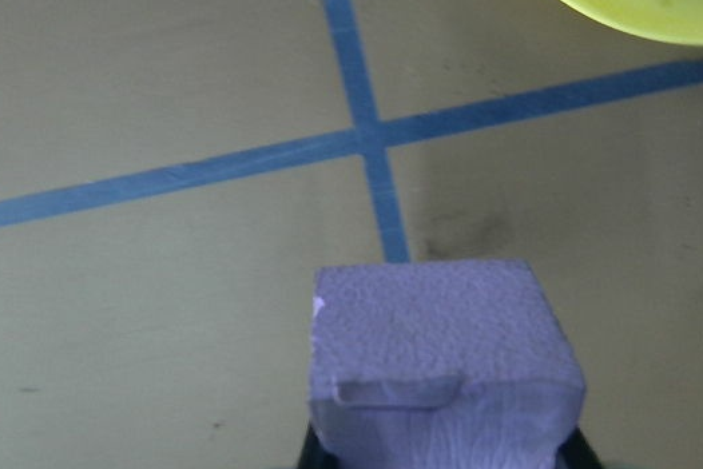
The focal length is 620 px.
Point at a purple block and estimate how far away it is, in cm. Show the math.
Position in the image: (448, 380)
Endpoints: (310, 392), (583, 392)
Size in the image = 583 - 310 = 273 px
Physical size: about 5.3 cm
Distance = focal length * physical size / size in the image = 620 * 5.3 / 273 = 12.0 cm
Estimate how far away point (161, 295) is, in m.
0.251
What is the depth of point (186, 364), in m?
0.260
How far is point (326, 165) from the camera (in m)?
0.235
